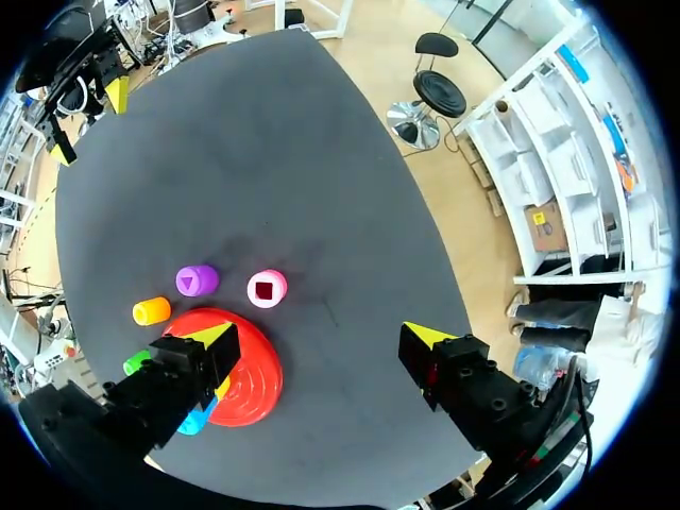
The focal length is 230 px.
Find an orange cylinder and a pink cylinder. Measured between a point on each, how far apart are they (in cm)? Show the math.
Orange cylinder: at (154, 310), depth ≈ 20.3 cm
Pink cylinder: at (268, 286), depth ≈ 21.9 cm
Difference in the image plane ≈ 15.2 cm
Depth difference = 21.9 - 20.3 = 1.6 cm
Distance = √(difference in the image plane² + depth difference²) = √(15.2² + 1.6²) = 15.3 cm
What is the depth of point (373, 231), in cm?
27.8
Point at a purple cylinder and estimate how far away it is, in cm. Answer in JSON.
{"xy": [194, 281], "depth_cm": 20.0}
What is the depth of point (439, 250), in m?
0.29
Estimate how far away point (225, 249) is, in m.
0.26
